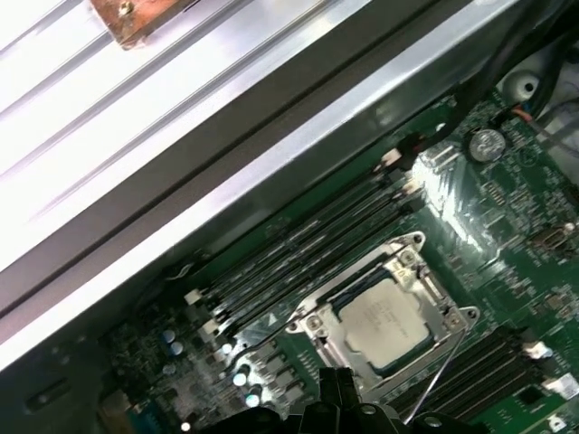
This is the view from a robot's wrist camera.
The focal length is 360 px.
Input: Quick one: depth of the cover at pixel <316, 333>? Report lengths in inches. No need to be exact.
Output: ~9 in.
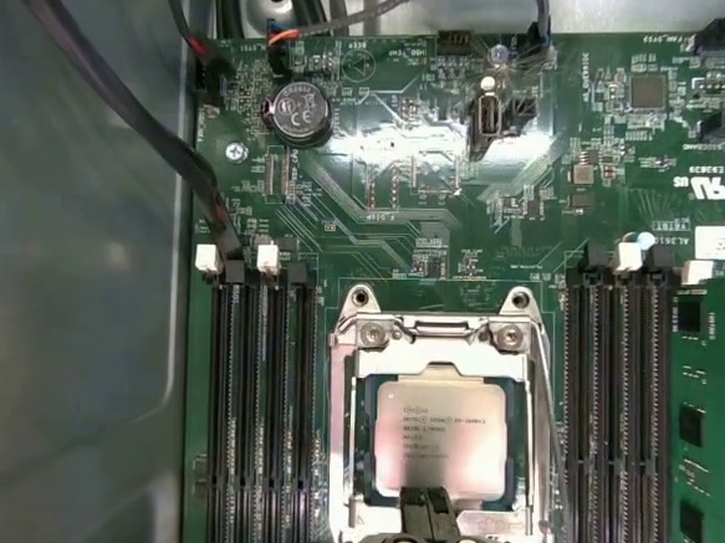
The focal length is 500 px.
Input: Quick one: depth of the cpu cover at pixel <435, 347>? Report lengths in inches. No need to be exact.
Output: ~7 in.
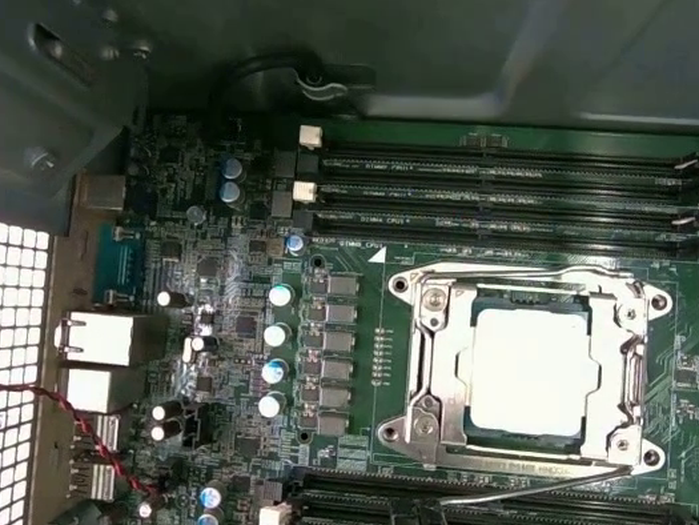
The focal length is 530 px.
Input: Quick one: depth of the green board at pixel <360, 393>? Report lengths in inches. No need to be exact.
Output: ~8 in.
